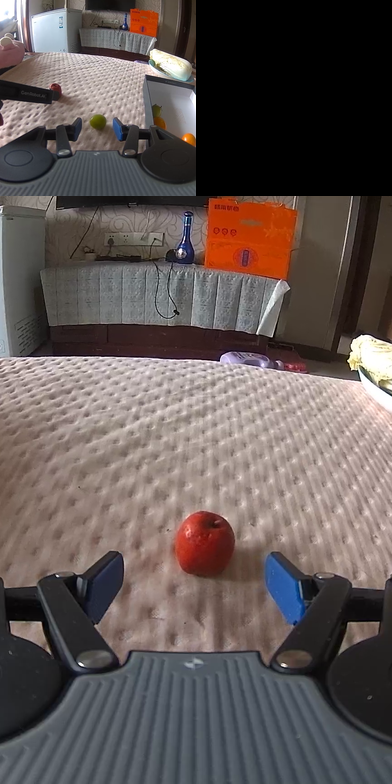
Input: What distance is the green fruit @ (98, 121) from the camera at?
Output: ~7.0 inches
Input: Nearer to camera: the spot at pixel (76, 108), or the spot at pixel (44, 5)?
Output: The spot at pixel (76, 108)
Input: Is the spot at pixel (161, 89) more remote from the camera than the spot at pixel (110, 42)?
Output: No
Input: please estimate depth for the spot at pixel (117, 47)
Output: ~59.8 inches
Input: Tell me the distance from the viewpoint to the spot at pixel (1, 77).
Output: ~13.0 inches
Input: What's the depth to the spot at pixel (152, 48)?
Output: ~54.2 inches
